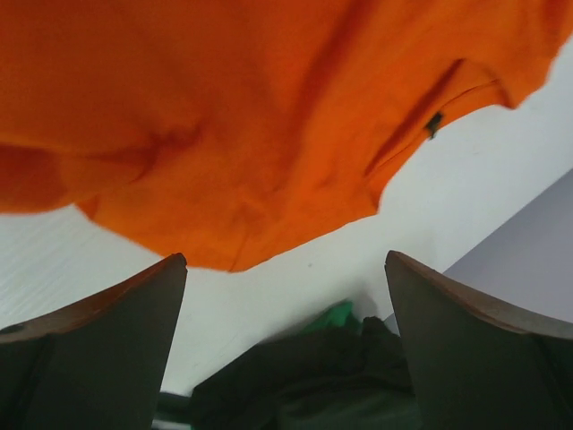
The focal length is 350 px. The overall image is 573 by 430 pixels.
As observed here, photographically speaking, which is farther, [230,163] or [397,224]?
[397,224]

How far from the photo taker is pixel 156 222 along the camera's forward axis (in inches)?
7.22

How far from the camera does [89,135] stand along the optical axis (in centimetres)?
14.5

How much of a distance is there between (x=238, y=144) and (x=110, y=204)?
73 mm

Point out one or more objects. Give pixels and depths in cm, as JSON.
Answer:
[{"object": "black t-shirt", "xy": [304, 377], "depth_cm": 33.7}, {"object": "orange t-shirt", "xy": [225, 117], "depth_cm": 18.5}]

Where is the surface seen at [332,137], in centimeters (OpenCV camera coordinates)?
(2.9, -5.4, 22.9)

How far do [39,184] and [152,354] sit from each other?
0.271 feet

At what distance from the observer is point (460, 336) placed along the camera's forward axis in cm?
8.6

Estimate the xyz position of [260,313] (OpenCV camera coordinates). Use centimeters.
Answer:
(-2.5, 8.8, 32.6)

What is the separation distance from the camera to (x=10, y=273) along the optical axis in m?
0.185

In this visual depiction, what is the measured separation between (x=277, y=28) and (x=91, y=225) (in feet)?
0.470

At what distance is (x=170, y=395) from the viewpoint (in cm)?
33.9

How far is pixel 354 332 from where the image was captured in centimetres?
38.4

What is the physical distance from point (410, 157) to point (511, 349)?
0.234 meters

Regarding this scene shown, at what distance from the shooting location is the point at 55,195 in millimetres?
140

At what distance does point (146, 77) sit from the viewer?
6.03 inches

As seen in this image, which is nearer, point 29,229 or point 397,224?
point 29,229

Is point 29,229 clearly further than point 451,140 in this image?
No
